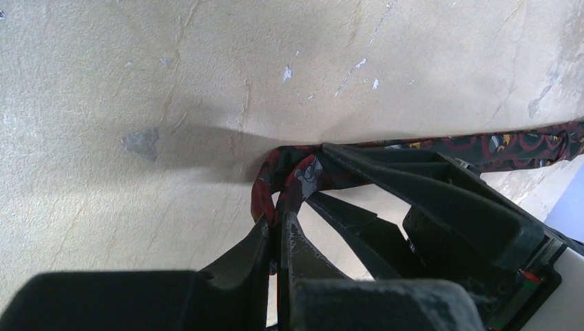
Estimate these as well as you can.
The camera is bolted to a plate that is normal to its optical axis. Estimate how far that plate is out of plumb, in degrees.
49°
